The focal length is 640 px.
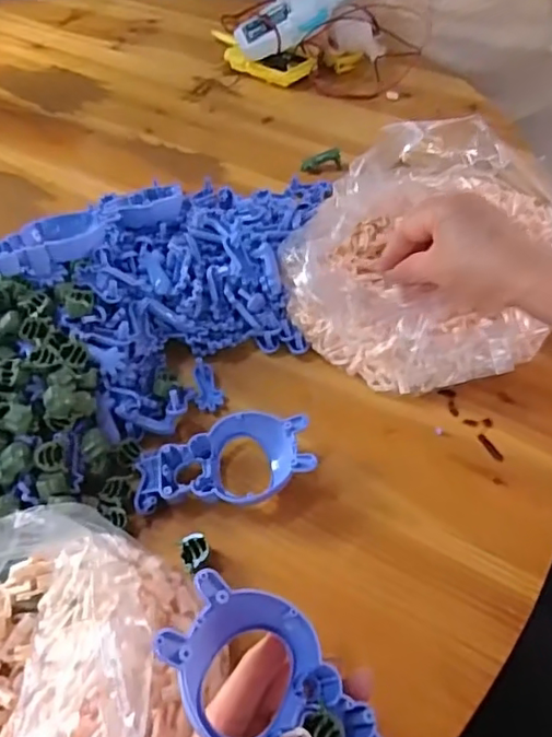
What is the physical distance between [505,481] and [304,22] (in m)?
0.551

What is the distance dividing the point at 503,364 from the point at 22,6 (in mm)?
912

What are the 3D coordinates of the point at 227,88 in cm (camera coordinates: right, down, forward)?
(-5.5, -32.0, 73.0)

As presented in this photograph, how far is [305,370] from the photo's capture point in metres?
0.454

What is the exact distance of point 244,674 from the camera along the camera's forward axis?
0.272m

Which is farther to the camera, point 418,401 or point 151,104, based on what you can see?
point 151,104

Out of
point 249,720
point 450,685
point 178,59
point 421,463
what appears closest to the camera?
point 249,720

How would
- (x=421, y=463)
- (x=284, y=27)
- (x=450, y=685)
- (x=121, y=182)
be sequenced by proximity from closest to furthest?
(x=450, y=685), (x=421, y=463), (x=121, y=182), (x=284, y=27)

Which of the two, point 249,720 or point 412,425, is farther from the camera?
point 412,425

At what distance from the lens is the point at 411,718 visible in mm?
310

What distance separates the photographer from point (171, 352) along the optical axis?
18.37 inches

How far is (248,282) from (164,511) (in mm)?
169

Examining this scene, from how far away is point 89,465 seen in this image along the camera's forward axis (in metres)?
0.394

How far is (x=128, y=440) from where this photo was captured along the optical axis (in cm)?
41.3

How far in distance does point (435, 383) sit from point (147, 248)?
229mm

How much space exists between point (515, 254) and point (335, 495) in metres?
0.178

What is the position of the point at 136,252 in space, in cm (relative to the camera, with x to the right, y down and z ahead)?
(-10.3, -8.6, 47.0)

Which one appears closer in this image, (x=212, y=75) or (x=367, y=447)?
(x=367, y=447)

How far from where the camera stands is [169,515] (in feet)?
1.280

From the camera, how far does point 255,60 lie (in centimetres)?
71.3

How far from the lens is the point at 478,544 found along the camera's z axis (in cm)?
36.9

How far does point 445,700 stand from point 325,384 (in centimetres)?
20.8

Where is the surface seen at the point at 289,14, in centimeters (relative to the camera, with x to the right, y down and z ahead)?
(1.4, -38.5, 69.5)
